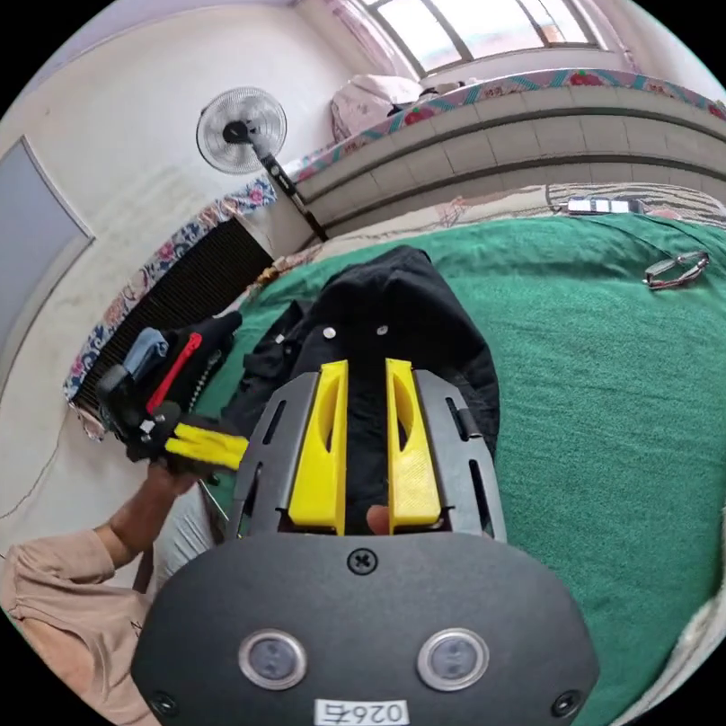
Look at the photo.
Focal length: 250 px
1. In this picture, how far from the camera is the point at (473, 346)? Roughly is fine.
0.25 metres
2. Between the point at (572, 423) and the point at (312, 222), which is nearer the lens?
the point at (572, 423)
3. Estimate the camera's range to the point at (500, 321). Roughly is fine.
0.28 metres
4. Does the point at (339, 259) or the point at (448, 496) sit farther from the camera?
the point at (339, 259)
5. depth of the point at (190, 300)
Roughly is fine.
1.04 metres
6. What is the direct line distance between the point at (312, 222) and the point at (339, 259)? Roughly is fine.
0.77 metres
